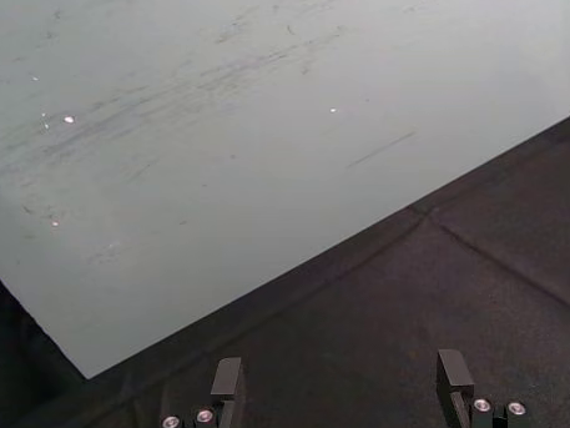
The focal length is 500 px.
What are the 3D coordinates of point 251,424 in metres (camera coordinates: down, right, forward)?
(0.168, -0.026, 0.406)

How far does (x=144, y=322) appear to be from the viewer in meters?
0.755

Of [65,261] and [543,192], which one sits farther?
[65,261]

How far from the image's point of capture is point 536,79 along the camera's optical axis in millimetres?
765

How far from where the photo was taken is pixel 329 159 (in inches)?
28.73

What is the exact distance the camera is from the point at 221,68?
2.136 ft

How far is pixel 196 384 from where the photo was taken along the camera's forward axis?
0.486 m

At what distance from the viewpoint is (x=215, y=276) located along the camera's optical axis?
2.474ft

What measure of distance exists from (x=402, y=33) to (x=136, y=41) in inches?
14.22

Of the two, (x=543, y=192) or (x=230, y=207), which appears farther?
(x=230, y=207)

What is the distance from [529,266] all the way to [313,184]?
38.4cm

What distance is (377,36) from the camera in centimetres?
67.9

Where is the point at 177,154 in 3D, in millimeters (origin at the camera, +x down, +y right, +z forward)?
(-81, -144, 677)

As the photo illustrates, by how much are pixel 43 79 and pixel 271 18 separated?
0.963 feet

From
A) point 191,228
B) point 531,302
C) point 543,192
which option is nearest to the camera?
point 531,302

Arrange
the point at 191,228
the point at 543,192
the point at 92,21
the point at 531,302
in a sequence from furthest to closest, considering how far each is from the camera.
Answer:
1. the point at 191,228
2. the point at 92,21
3. the point at 543,192
4. the point at 531,302

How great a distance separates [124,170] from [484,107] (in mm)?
549

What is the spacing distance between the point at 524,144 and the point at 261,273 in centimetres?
41.8

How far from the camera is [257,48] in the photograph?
25.65 inches

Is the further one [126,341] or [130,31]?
[126,341]

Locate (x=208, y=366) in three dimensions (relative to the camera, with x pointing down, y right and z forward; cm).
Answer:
(14.8, -7.3, 49.9)

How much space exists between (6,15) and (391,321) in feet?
1.824

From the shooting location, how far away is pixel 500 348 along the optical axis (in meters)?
0.347
